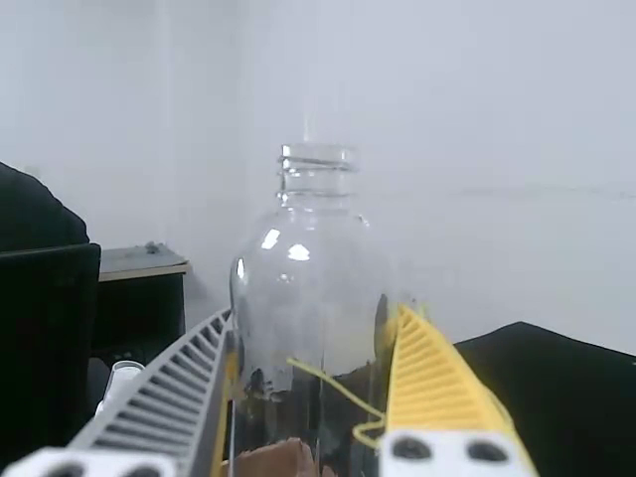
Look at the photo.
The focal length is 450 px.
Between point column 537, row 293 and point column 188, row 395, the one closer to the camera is point column 188, row 395.
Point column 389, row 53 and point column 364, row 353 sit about 87 cm from each other.
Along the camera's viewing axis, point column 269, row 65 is 124 cm out.
